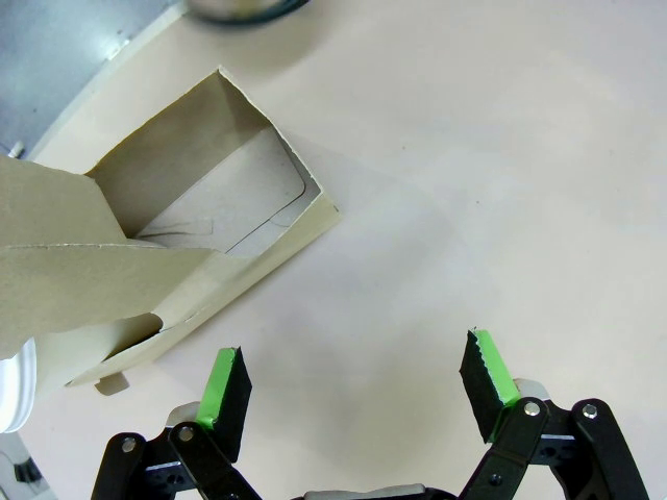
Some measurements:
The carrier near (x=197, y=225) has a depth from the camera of 257 mm.
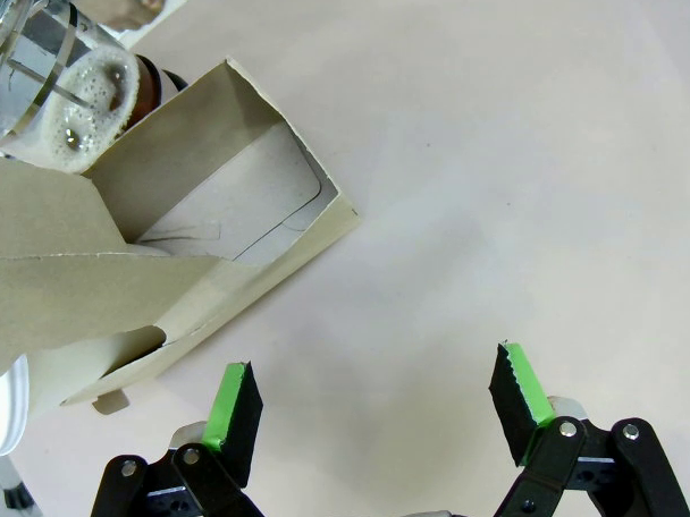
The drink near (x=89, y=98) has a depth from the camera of 161 mm.
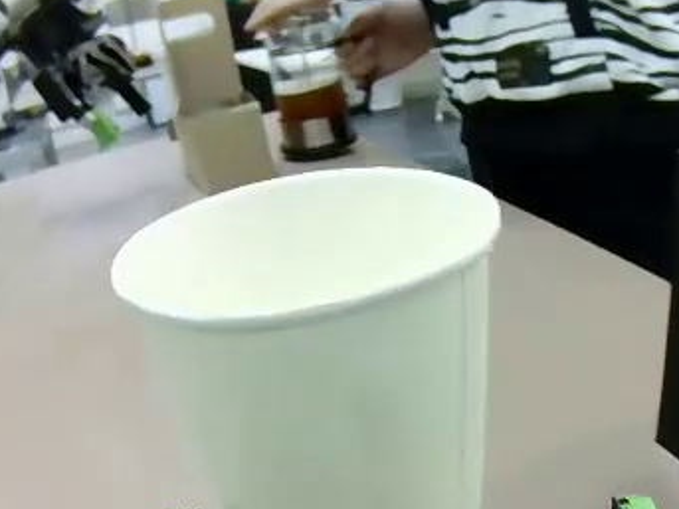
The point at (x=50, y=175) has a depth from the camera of 1053 mm.
